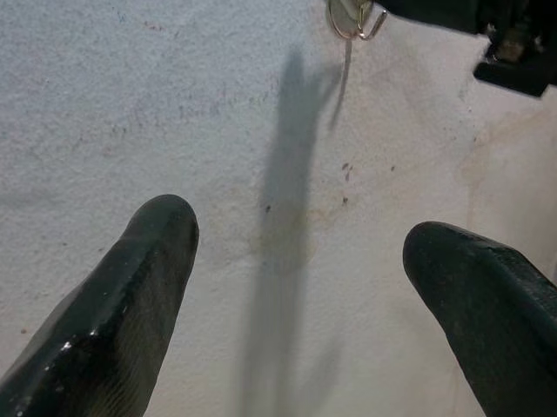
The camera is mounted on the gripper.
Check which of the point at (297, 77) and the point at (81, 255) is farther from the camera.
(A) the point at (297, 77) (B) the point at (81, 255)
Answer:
A
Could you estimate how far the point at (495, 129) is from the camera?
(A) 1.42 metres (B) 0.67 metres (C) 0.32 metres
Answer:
C
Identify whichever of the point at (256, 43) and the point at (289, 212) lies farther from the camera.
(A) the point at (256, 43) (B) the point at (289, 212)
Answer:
B
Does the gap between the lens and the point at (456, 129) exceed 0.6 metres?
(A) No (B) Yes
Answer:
A
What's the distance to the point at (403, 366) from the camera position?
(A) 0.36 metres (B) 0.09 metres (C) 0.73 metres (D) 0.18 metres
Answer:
A
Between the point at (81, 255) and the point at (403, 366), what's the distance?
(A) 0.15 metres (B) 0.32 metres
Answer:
B
